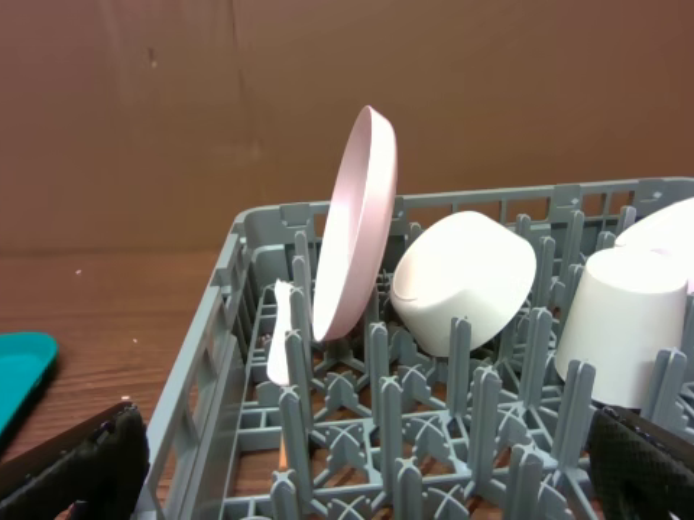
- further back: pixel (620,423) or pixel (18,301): pixel (18,301)
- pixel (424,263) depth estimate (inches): 14.0
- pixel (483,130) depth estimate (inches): 22.1
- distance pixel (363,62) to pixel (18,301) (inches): 18.9
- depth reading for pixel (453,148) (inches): 22.6
